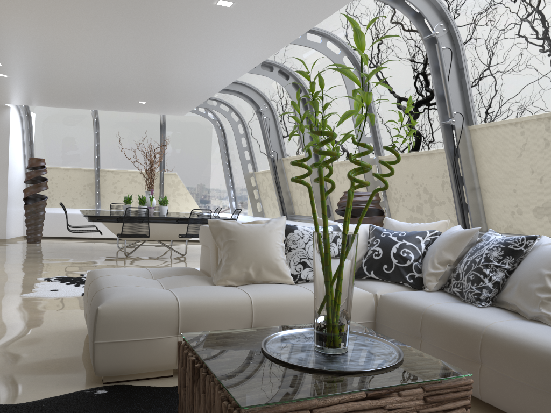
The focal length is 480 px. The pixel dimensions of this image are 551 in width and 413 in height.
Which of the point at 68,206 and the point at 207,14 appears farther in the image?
the point at 68,206

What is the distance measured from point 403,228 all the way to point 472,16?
2.19 metres

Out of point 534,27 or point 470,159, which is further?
point 470,159

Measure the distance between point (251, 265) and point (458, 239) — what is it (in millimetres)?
1452

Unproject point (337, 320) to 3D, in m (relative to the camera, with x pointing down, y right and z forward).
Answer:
(0.49, 0.26, 2.03)

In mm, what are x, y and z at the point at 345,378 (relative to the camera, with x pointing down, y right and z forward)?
(635, 258, 1763)

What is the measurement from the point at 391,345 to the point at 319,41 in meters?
4.98

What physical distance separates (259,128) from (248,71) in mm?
3215

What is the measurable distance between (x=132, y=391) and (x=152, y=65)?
508 centimetres

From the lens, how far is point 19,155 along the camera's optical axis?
10.8 metres

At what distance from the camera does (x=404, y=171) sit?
597 centimetres

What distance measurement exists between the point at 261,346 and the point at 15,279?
4.85m

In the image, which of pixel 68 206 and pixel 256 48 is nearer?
pixel 256 48

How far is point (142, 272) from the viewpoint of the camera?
369 centimetres

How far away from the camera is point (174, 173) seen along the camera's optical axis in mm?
11981

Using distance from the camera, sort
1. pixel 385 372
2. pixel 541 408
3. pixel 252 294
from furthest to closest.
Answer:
1. pixel 252 294
2. pixel 541 408
3. pixel 385 372

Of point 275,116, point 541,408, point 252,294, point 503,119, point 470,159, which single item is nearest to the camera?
point 541,408

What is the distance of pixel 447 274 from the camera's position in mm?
3279

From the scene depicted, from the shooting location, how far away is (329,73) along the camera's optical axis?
6.89 m

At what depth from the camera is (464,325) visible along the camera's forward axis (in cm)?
262

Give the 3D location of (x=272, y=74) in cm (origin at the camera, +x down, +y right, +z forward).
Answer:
(-206, -5, 744)

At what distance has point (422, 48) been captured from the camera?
206 inches

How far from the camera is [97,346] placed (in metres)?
2.60
